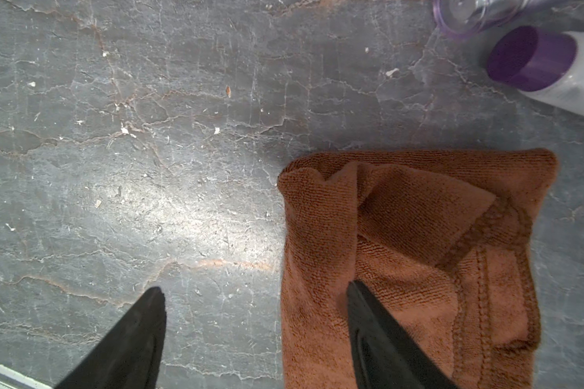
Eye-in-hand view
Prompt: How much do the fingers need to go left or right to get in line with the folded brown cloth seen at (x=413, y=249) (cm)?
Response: right 7.7

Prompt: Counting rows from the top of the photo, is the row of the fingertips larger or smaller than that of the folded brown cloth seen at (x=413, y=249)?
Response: Larger

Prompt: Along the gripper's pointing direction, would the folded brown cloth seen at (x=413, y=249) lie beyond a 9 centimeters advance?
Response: No

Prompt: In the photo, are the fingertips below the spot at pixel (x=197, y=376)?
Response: No

